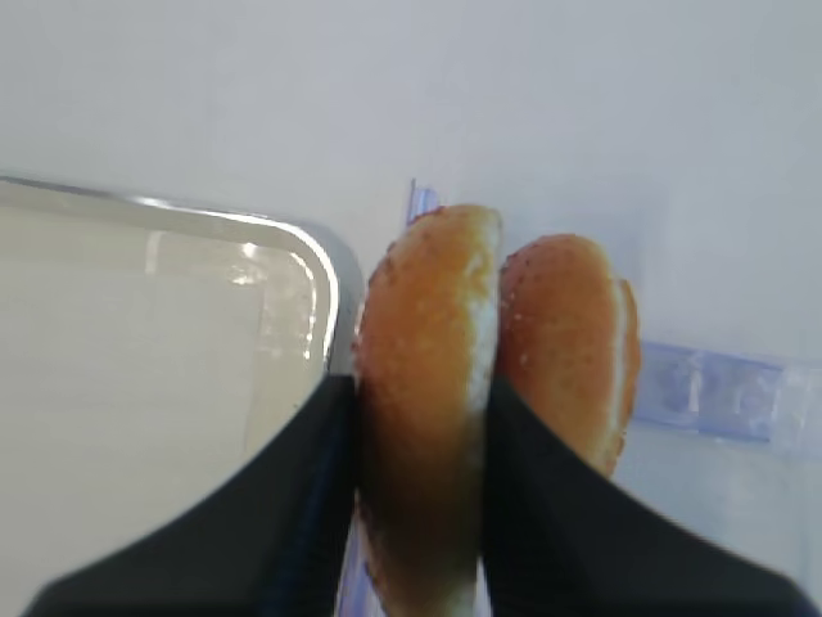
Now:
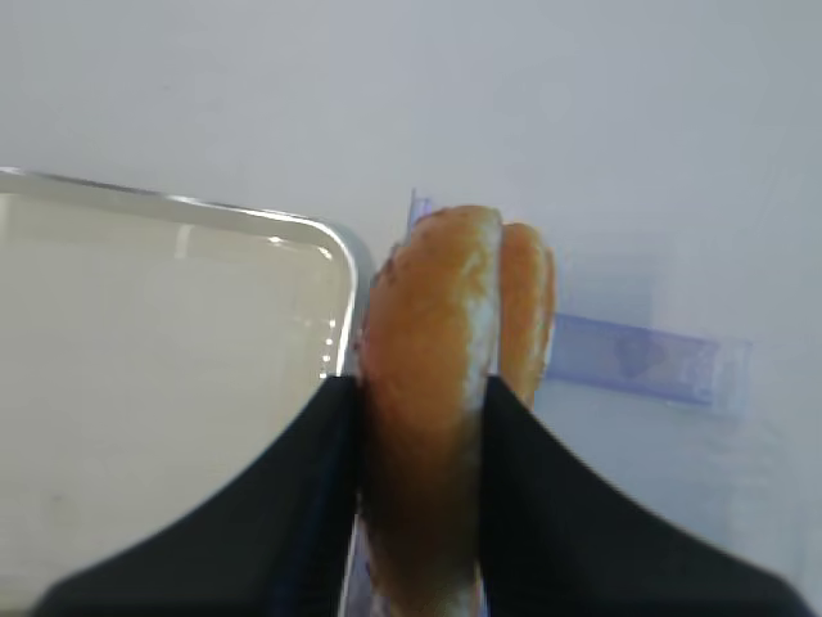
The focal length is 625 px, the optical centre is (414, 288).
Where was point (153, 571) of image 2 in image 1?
on the gripper
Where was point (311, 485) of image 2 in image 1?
on the gripper
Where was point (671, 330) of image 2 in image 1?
[726, 350]
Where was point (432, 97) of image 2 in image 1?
[429, 56]
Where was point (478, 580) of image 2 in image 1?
moved
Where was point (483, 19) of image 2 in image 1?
out of view
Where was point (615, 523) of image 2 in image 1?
on the gripper
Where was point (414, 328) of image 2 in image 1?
moved
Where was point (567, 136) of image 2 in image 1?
[600, 108]
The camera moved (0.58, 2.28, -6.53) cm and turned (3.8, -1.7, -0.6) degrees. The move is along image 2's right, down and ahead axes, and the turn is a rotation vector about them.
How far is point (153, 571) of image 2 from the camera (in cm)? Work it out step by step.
Match in image 1: it moves with the camera, so can't triangulate
Depth by eye ≈ 5.9 cm
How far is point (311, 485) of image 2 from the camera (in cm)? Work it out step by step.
Match in image 1: it moves with the camera, so can't triangulate
Depth by eye ≈ 8.0 cm
